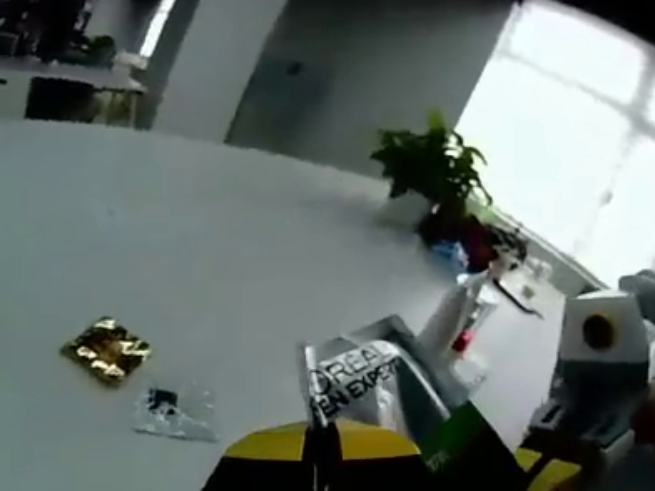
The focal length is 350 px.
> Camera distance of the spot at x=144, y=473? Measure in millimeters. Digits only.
172
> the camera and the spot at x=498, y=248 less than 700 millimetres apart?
No
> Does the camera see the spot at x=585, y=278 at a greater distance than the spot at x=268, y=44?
No
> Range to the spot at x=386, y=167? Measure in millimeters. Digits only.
1032
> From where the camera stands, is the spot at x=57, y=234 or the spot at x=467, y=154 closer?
spot at x=57, y=234
